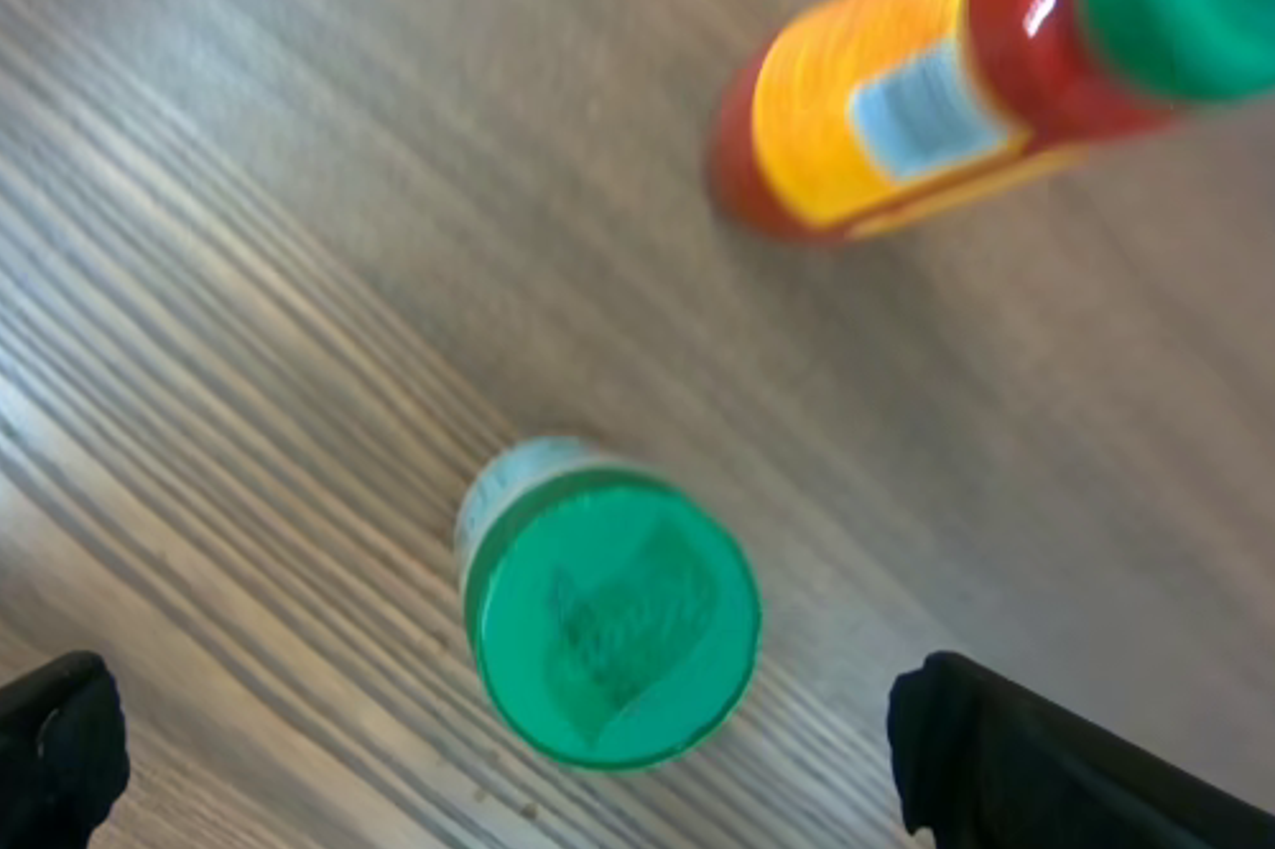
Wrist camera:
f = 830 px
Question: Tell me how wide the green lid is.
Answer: 6.3 centimeters

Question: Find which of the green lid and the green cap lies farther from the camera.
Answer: The green lid

